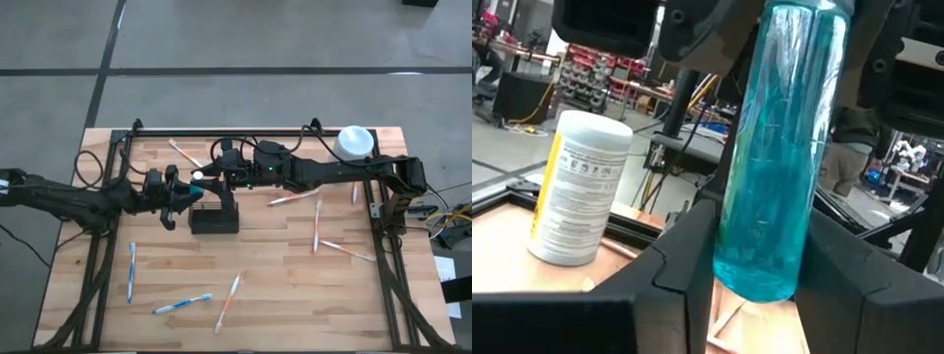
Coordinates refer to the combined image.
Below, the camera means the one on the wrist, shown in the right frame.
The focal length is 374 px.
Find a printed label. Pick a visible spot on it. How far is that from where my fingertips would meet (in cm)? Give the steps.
Where the fingertips would meet: at (749, 214), depth ≈ 11.0 cm
Printed label: at (583, 175), depth ≈ 50.6 cm
Forward = object depth - fingertip depth = 50.6 - 11.0 = 39.6 cm
Right of the fingertips ≈ -18.9 cm
Down from the fingertips ≈ 1.6 cm
Straight-line distance = sqrt(forward^2 + right^2 + down^2) = sqrt(39.6^2 + (-18.9)^2 + 1.6^2) = 43.9 cm
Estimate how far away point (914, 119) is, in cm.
15.9
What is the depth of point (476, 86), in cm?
360.3
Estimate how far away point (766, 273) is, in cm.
8.4
